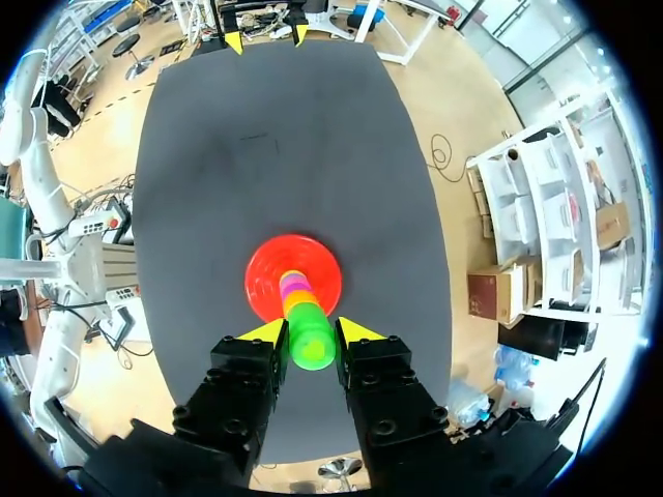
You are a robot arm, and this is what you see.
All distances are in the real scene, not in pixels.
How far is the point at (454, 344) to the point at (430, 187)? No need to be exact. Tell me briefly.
approx 139 cm

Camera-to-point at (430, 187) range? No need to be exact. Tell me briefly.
The point at (430, 187) sits about 44 cm away.

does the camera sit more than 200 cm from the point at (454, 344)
No

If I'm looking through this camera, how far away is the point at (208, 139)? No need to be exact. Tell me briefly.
Around 39 cm.

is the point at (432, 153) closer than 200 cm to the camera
Yes

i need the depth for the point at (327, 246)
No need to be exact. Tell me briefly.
The camera is 40 cm from the point at (327, 246).

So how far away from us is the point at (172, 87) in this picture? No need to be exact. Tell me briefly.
Close to 38 cm.

